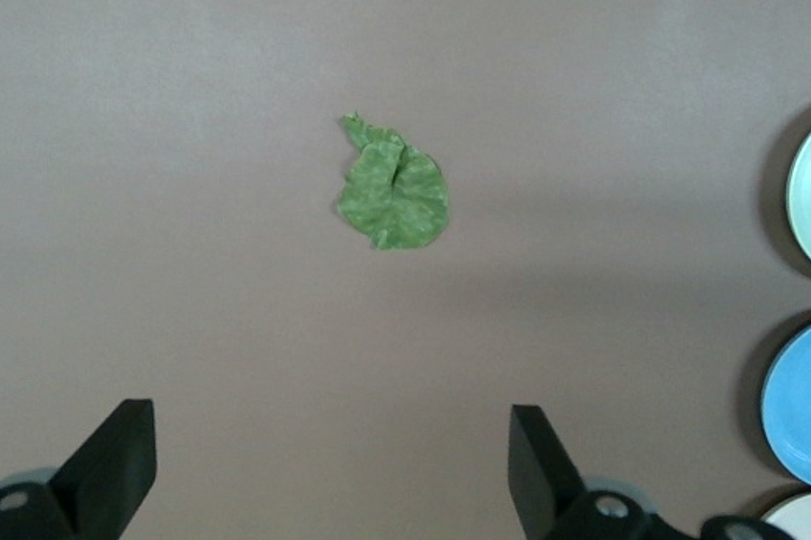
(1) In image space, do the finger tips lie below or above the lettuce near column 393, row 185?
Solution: below
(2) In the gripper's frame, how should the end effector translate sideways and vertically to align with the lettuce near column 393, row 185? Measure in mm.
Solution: right 32 millimetres and up 45 millimetres
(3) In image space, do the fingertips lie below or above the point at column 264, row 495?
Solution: above
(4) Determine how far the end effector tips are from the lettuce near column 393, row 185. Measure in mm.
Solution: approx. 442 millimetres
